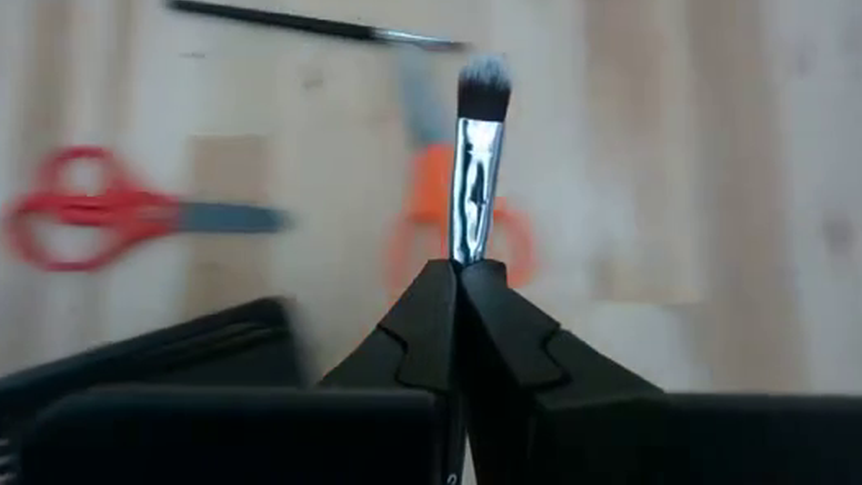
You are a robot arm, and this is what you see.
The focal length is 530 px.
**The length of the silver ferrule @ (479, 133) is what?
A: 4.5 cm B: 2.7 cm**
B

